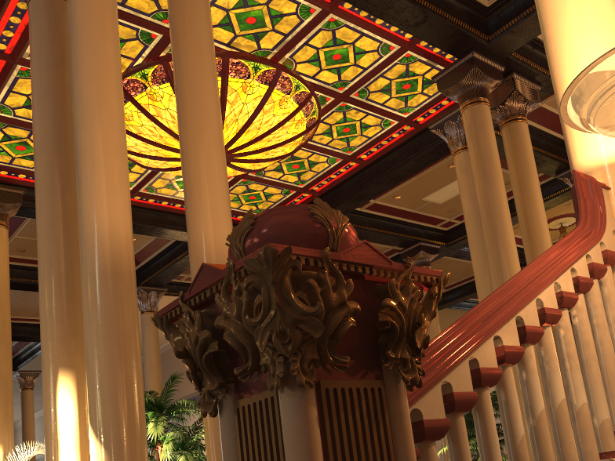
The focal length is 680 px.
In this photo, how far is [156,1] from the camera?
302 inches

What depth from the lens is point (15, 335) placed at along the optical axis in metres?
17.8

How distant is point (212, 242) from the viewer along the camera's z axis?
5.26 m

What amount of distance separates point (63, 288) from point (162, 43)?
3.87 meters

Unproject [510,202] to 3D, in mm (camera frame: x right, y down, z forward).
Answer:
(4084, -566, 13754)

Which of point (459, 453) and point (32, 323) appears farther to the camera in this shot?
point (32, 323)

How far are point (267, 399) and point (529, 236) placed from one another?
25.4ft

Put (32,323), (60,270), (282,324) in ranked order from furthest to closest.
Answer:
(32,323) > (60,270) > (282,324)

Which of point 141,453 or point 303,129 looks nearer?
point 141,453

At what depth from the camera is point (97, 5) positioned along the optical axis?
5414mm

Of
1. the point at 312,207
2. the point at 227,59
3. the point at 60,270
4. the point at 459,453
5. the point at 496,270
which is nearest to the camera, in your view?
the point at 312,207

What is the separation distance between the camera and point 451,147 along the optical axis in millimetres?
9789

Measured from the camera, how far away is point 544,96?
380 inches

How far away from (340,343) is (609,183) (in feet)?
5.92

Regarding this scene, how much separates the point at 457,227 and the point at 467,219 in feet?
18.0

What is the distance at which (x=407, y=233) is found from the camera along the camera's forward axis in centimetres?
1425

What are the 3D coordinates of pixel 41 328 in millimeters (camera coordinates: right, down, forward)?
(-1977, 741, 5239)

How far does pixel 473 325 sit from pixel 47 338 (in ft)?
13.4

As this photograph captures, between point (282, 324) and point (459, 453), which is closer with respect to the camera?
point (282, 324)

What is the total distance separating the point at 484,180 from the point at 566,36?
5.31m

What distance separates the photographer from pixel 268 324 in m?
1.25

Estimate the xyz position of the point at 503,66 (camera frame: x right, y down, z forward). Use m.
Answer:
(2.44, -2.04, 8.83)

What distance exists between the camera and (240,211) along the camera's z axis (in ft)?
41.7
